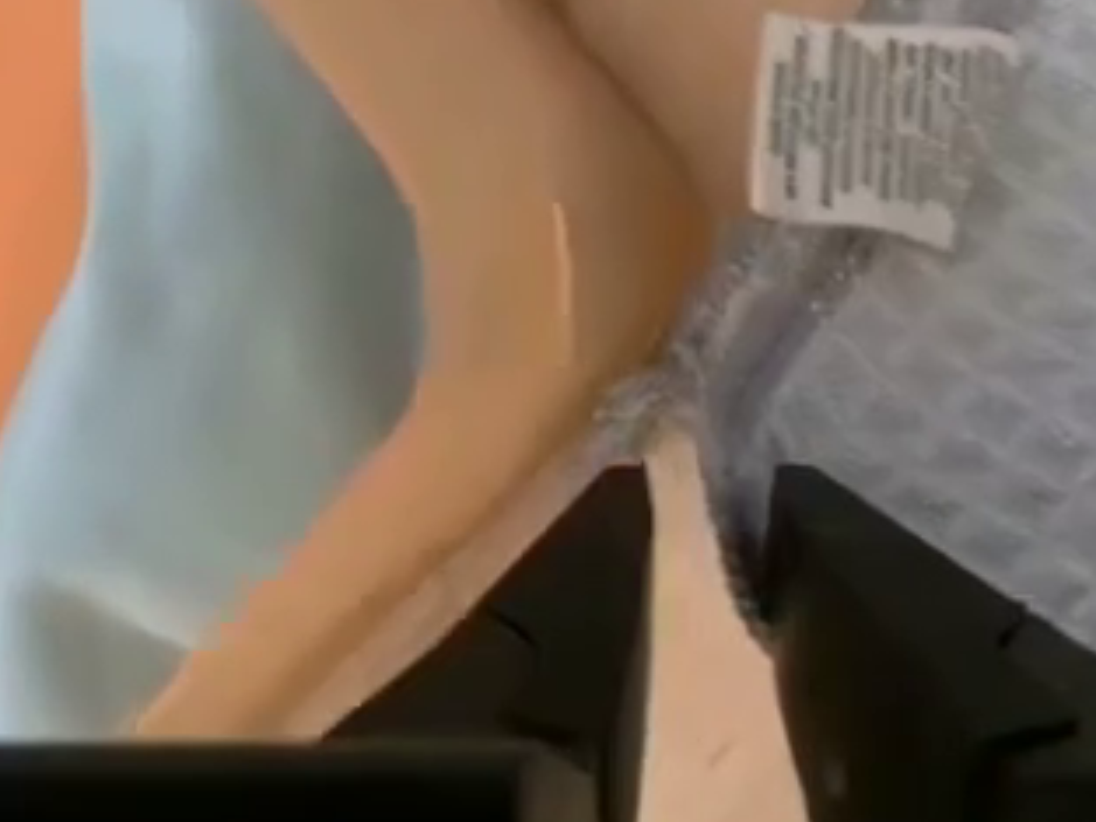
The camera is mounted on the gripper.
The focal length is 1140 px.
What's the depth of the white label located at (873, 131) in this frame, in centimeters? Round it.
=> 13 cm from the camera.
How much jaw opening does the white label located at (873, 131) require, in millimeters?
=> 26 mm
